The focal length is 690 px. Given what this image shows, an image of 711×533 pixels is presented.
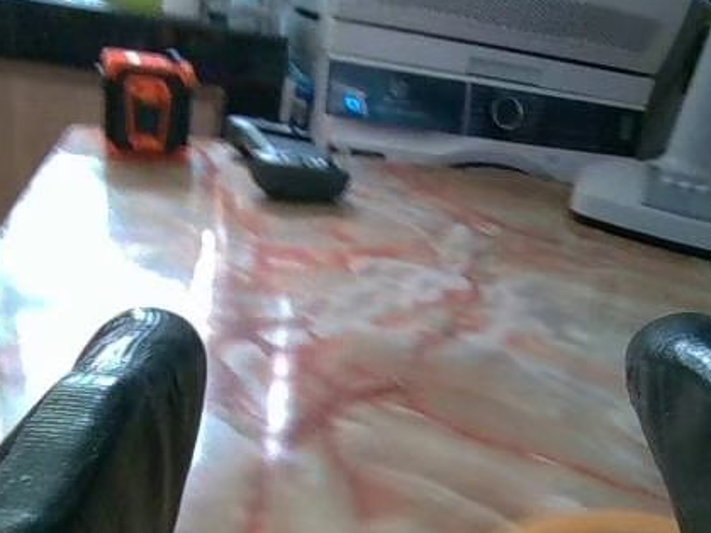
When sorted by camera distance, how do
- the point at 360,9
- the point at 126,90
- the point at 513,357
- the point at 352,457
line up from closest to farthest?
the point at 352,457
the point at 513,357
the point at 126,90
the point at 360,9

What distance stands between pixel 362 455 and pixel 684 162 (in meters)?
0.67

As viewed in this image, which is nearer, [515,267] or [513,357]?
[513,357]

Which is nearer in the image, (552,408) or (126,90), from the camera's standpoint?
(552,408)

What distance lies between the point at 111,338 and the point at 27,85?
3.418 ft

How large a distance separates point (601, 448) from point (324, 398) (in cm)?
13.8

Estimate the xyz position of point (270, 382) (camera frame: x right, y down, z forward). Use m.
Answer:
(-0.042, 0.058, 0.339)

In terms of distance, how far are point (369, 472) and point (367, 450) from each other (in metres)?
0.02

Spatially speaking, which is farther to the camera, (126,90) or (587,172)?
(587,172)

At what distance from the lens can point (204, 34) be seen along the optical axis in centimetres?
103.0

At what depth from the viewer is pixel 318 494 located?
10.61 inches

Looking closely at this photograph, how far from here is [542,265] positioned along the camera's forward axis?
0.58m

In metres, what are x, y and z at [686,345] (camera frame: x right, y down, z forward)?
(0.044, 0.010, 0.089)

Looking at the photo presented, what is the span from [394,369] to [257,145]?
0.37m

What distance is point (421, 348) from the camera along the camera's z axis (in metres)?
0.40

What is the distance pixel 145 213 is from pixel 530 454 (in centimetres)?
34.9

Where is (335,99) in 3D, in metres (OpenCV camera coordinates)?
(-0.029, -0.240, 1.015)

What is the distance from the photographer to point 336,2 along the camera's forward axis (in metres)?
0.97

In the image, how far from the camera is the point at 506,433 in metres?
0.33

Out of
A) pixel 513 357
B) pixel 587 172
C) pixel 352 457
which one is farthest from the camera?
pixel 587 172

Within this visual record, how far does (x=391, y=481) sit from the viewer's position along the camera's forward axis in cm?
28.5

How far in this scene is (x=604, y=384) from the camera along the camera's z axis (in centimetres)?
39.5

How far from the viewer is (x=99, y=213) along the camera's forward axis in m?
0.52
